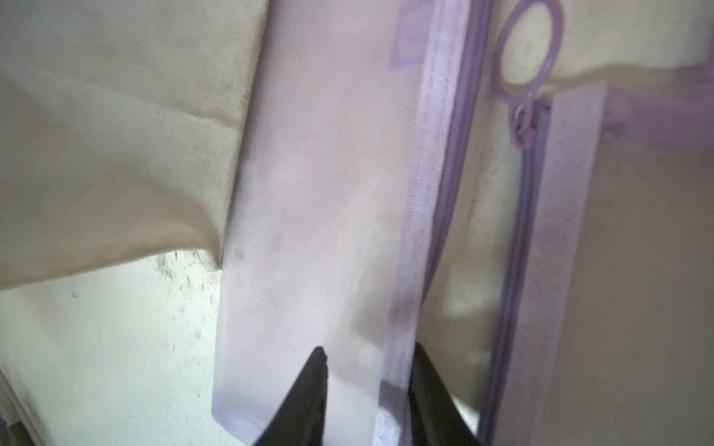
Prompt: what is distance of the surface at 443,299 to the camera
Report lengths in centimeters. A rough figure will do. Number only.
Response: 9

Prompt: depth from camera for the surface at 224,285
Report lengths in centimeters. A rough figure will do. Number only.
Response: 14

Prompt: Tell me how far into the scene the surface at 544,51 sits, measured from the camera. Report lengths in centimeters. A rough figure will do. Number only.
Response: 7

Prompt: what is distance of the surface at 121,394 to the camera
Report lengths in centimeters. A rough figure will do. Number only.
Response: 21

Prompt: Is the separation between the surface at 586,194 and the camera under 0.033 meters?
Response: no

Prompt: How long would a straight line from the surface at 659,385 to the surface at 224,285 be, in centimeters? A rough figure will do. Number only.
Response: 18

